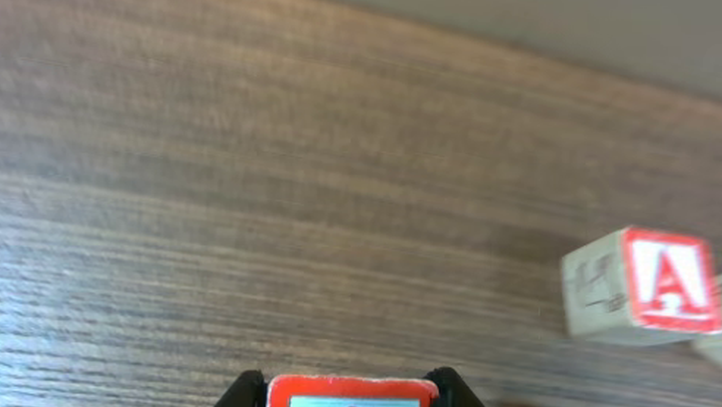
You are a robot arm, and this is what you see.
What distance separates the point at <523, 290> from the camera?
16.2 cm
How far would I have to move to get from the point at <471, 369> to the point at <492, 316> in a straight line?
1.9 cm
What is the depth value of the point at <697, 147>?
20.6 cm
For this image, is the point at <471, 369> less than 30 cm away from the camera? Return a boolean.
True
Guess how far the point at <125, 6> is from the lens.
17.5 cm
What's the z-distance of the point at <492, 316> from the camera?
15.6 cm
